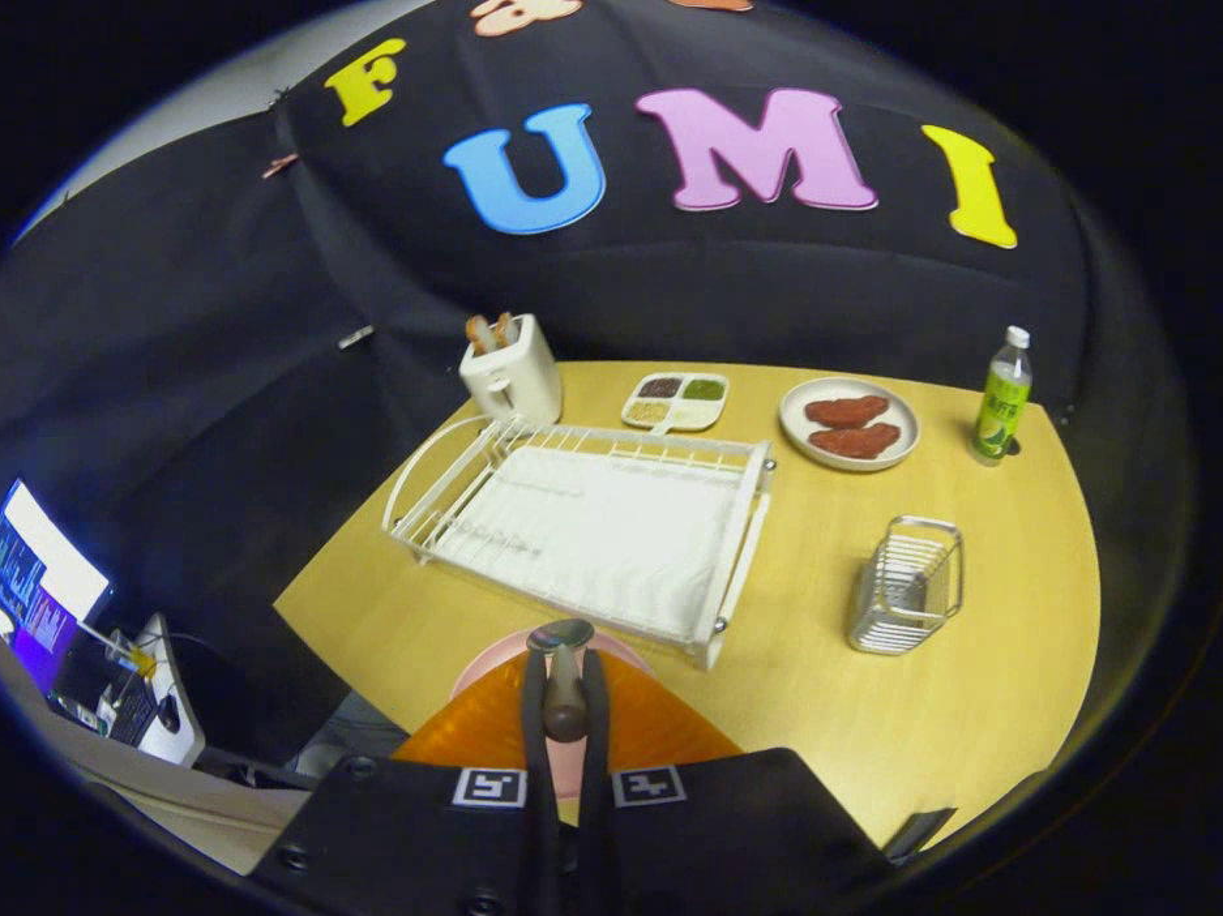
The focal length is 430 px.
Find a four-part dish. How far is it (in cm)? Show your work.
Pixel: (675, 401)
Endpoints: (625, 403), (725, 403)
Apparent size = 725 - 625 = 100 px
Physical size ≈ 16.0 cm
Distance from the camera = focal length × physical size / apparent size = 430 × 16.0 / 100 = 68.8 cm
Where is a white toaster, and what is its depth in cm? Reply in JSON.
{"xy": [510, 367], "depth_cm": 60.6}
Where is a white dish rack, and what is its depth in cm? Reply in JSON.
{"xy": [585, 522], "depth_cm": 50.7}
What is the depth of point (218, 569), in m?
0.732
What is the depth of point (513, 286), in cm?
83.4
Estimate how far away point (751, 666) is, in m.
0.315
